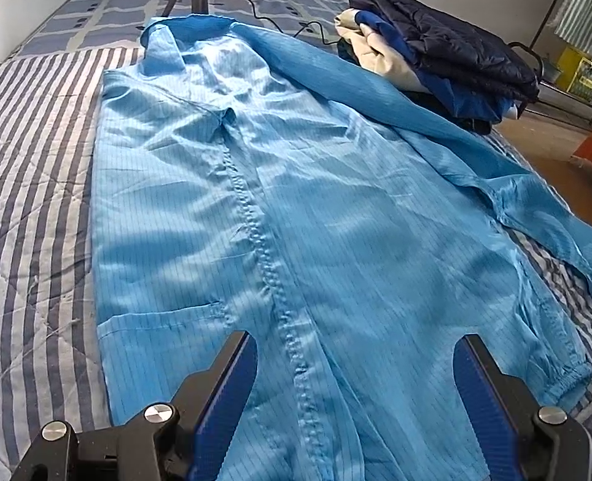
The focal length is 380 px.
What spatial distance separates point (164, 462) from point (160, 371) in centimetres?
18.2

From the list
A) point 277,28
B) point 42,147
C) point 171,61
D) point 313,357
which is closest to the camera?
point 313,357

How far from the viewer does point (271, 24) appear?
850mm

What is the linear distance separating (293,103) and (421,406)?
0.428m

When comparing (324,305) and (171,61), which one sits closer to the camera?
(324,305)

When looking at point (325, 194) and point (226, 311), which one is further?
point (325, 194)

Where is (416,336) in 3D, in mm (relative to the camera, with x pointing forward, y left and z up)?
(299, -101, -82)

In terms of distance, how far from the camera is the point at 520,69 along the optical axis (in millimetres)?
537

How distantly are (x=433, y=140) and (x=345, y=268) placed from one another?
28.3 centimetres

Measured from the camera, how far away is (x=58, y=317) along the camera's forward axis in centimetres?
24.9

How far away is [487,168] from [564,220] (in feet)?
0.460

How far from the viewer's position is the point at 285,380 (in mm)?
247

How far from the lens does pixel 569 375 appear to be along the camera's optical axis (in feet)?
0.915

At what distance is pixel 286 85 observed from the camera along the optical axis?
0.551 metres

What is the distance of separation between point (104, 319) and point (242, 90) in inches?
14.89

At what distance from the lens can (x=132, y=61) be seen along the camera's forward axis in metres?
0.545

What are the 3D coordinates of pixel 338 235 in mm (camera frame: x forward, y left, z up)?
(360, -40, 5)

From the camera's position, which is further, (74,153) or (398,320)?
(74,153)

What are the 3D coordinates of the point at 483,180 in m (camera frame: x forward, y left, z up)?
(0.445, -0.244, 0.081)

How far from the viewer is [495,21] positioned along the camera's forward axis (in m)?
1.766

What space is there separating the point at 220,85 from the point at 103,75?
178 mm

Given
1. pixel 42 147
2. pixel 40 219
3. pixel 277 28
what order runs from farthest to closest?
1. pixel 277 28
2. pixel 42 147
3. pixel 40 219

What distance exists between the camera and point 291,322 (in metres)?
0.279
